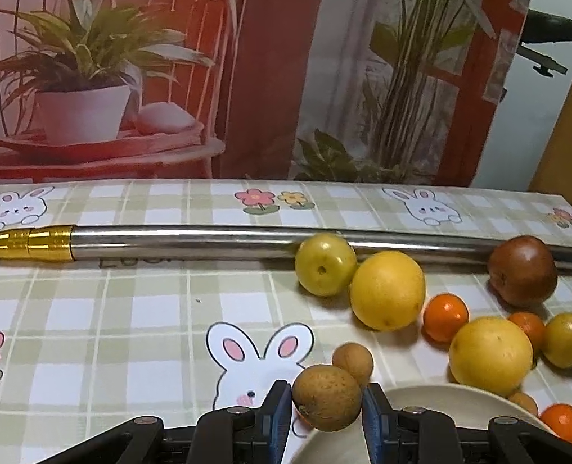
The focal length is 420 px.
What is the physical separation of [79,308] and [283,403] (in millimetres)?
217

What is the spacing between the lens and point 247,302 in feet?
1.011

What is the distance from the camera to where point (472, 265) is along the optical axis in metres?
0.386

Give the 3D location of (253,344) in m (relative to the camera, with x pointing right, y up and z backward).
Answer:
(-0.022, -0.075, -0.275)

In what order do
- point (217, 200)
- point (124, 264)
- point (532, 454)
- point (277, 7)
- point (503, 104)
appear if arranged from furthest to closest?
point (503, 104) > point (277, 7) > point (217, 200) > point (124, 264) > point (532, 454)

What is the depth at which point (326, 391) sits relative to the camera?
14.1cm

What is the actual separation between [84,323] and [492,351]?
0.905ft

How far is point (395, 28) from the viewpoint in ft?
1.937

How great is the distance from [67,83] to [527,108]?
109.2 cm

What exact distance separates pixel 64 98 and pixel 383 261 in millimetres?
497

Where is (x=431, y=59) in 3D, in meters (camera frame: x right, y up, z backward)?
(0.232, 0.295, -0.633)

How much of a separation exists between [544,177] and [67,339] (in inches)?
28.64

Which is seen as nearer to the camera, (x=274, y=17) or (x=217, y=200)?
(x=217, y=200)

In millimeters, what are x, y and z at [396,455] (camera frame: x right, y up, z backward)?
(28, -57, -95)

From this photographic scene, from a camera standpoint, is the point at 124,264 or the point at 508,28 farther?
the point at 508,28

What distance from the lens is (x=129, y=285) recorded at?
12.06 inches

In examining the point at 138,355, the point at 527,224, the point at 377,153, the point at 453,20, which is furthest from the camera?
the point at 377,153

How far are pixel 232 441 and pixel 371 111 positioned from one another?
25.71 inches

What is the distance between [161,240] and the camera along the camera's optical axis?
32.3cm

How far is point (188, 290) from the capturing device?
30.9 centimetres

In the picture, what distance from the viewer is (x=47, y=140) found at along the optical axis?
54.3cm

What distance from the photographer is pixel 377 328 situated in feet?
0.942

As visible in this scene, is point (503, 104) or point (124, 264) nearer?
point (124, 264)
